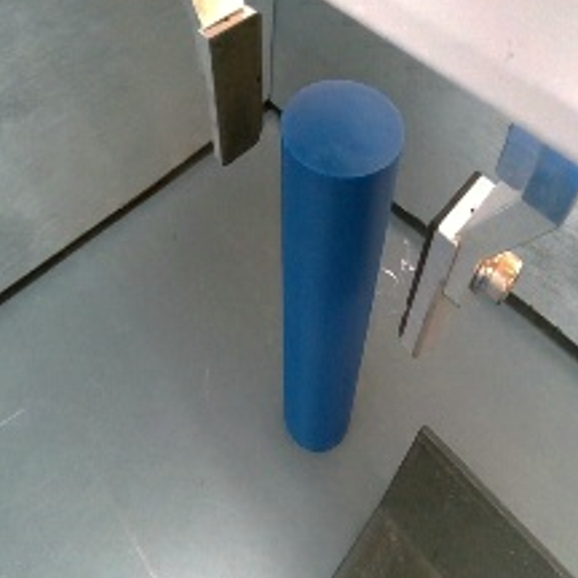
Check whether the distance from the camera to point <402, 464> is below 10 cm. no
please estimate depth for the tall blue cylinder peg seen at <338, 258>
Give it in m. The tall blue cylinder peg seen at <338, 258> sits about 0.15 m away.
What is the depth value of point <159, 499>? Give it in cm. It's roughly 23 cm from the lens.
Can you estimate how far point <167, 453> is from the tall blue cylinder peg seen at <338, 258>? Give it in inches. About 6 in apart.
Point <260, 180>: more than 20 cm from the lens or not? yes
